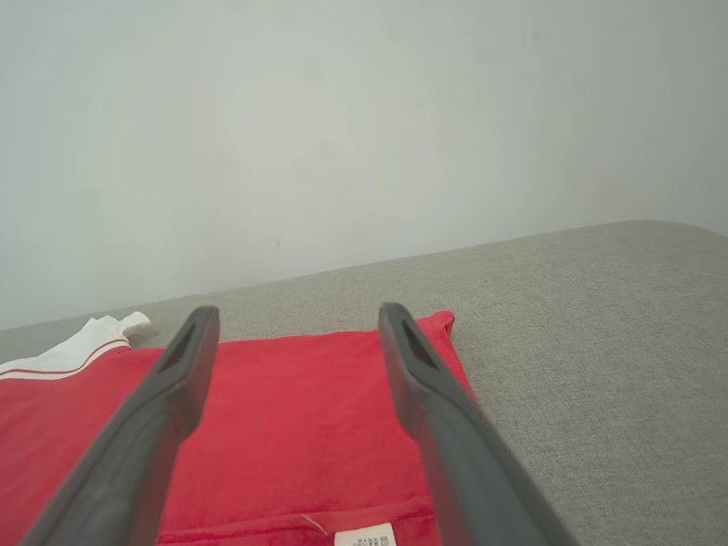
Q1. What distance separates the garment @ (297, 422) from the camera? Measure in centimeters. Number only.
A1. 24.1

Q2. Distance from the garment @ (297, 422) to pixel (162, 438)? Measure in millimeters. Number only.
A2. 184

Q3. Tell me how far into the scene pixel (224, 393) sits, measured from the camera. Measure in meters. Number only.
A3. 0.273

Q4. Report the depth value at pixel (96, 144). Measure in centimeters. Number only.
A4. 56.1

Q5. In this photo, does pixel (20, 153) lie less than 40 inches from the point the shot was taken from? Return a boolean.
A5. True

